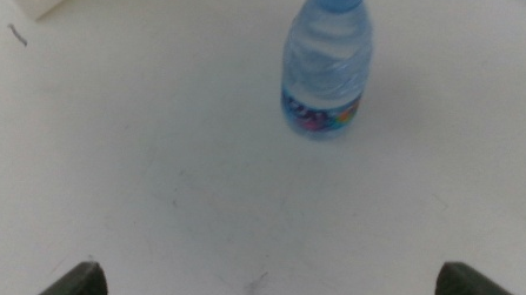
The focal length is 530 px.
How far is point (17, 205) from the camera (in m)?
0.437
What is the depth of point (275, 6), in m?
0.502
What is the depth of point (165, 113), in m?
0.463
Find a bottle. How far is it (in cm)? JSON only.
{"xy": [328, 44], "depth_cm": 33.7}
